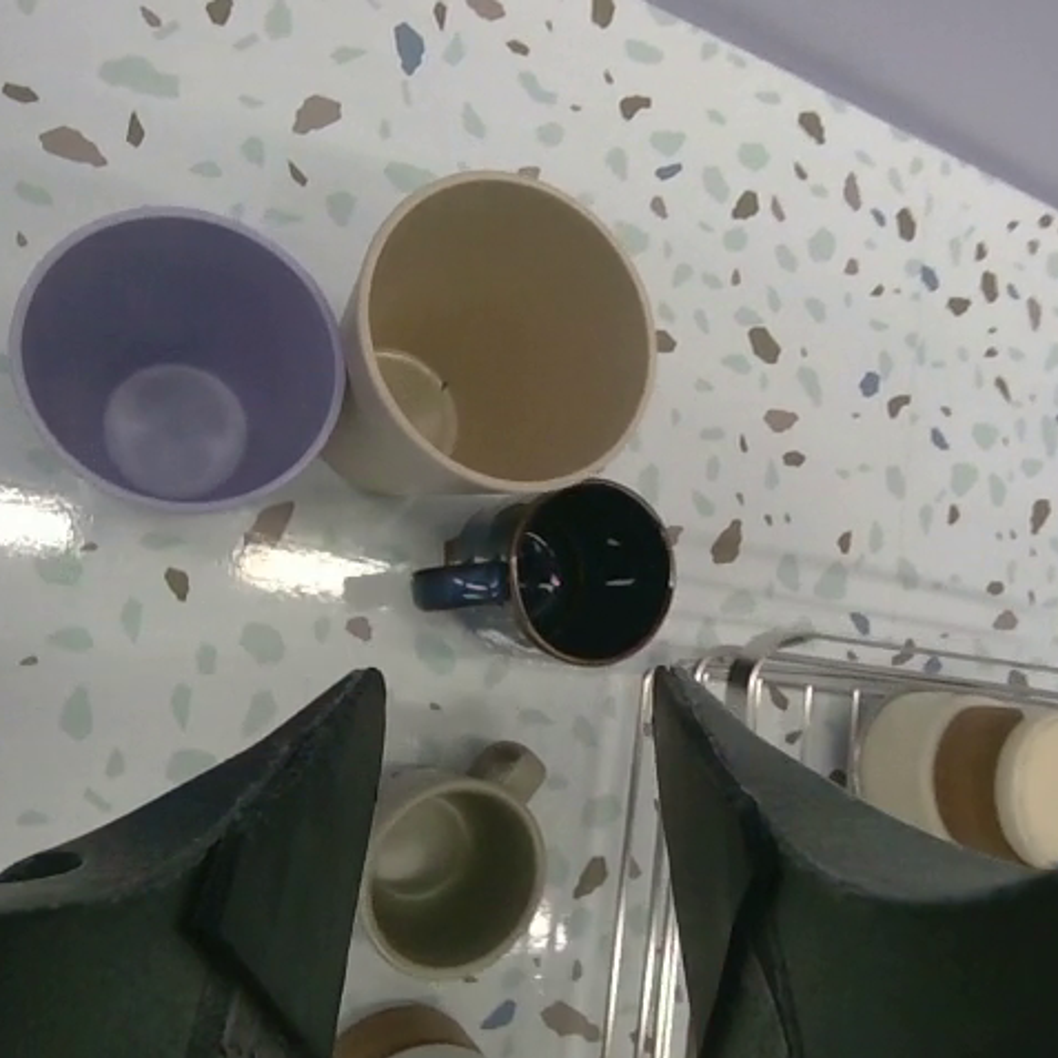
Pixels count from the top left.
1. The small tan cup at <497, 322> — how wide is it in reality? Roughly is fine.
Approximately 3 in.
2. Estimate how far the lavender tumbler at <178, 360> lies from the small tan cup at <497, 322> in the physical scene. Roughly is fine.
Approximately 5 in.
